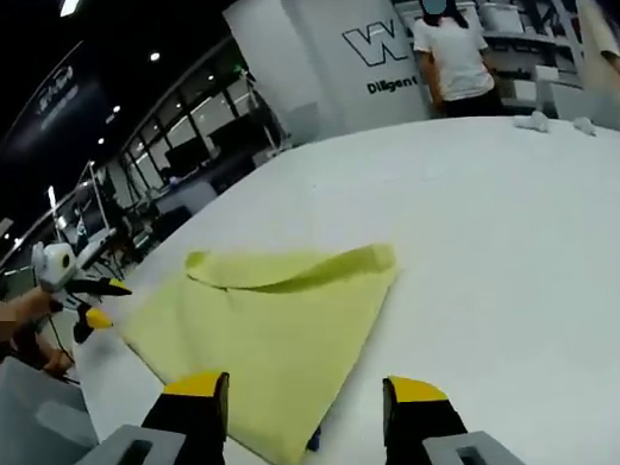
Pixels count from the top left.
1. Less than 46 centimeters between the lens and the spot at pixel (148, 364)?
Yes.
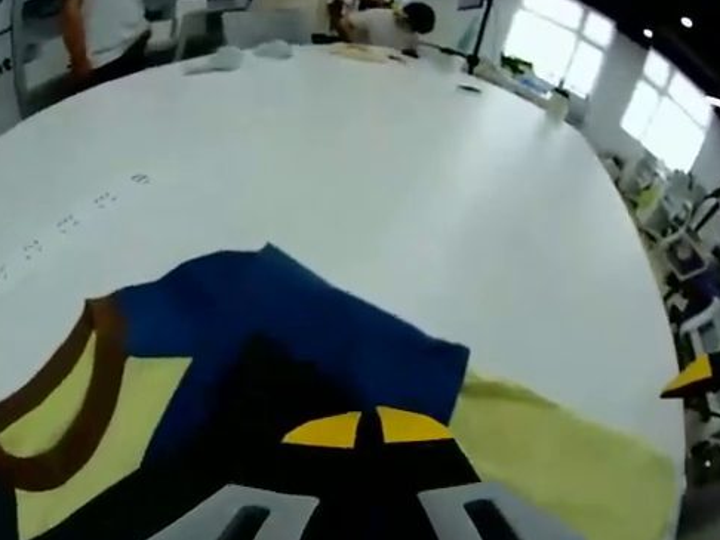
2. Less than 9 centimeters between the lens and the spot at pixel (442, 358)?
No.
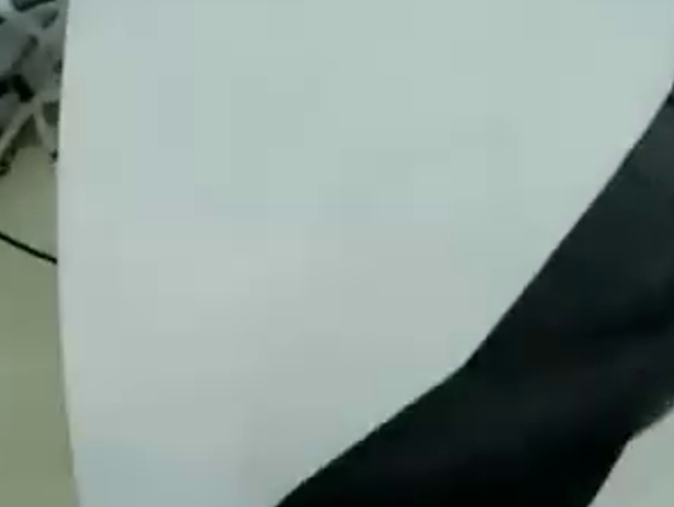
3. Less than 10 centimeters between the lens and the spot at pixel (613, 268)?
No.
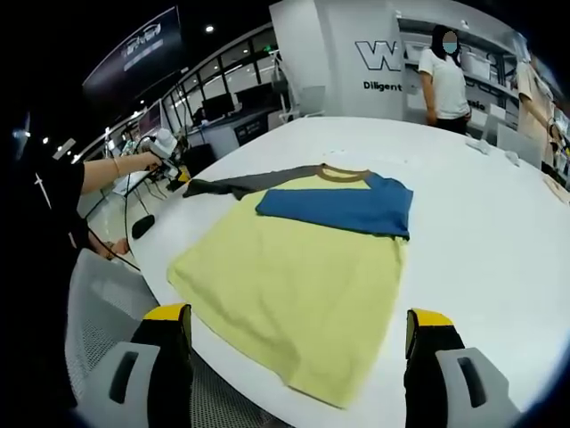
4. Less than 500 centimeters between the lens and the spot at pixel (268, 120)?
Yes.
